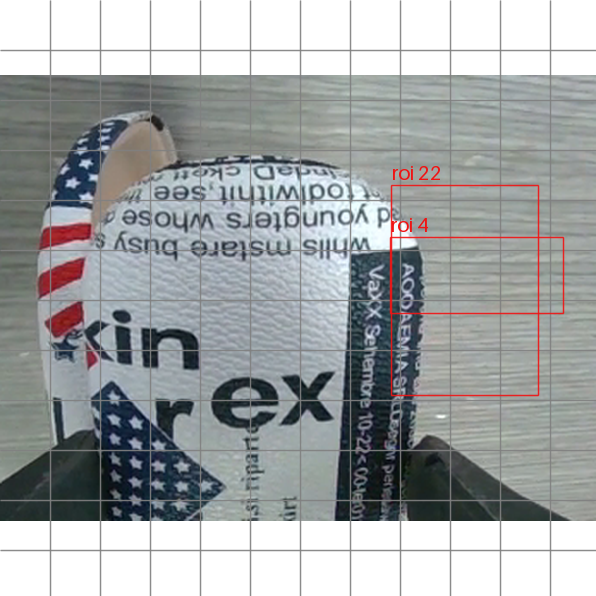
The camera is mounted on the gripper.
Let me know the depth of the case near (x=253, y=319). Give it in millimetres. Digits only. 122
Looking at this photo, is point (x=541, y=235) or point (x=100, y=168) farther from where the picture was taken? point (x=541, y=235)
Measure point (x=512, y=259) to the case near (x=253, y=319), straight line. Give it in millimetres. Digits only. 143
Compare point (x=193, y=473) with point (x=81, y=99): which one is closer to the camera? point (x=193, y=473)
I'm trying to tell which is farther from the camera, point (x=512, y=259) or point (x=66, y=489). point (x=512, y=259)
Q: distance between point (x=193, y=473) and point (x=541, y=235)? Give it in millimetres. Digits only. 156
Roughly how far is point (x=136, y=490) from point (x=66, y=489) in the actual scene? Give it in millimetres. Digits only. 19
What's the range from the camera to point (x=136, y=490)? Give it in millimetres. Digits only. 133
